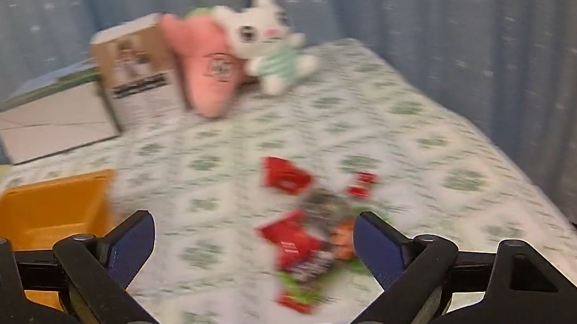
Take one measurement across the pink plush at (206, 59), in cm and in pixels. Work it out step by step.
True size ≈ 9.9 cm
Edge pixels: (182, 69), (230, 50)
Size in pixels = sqrt((230 - 182)^2 + (69 - 50)^2) = 52 px
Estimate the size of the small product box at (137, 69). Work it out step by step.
True size ≈ 19.3 cm
Edge pixels: (122, 24), (154, 120)
Size in pixels = sqrt((154 - 122)^2 + (120 - 24)^2) = 101 px
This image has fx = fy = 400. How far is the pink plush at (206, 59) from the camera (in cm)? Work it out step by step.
Distance = focal length * true size / size in pixels = 400 * 9.9 / 52 = 76.2 cm
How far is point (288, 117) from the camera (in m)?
0.63
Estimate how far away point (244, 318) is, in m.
0.33
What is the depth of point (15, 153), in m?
0.72
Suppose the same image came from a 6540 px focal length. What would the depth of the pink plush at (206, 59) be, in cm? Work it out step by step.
Distance = focal length * true size / size in pixels = 6540 * 9.9 / 52 = 1245.1 cm
